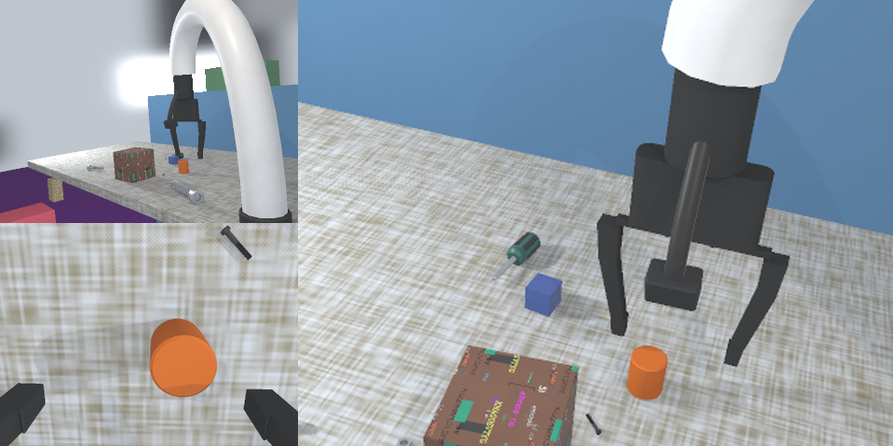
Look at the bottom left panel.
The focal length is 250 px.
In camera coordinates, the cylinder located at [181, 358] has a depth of 11 cm.
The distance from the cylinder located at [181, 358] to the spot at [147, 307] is 4 cm.
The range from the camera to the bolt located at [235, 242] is 13 cm.
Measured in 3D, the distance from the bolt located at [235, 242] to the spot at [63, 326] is 11 cm.
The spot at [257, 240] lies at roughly 13 cm from the camera.
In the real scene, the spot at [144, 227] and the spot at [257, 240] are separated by 6 cm, point to point.
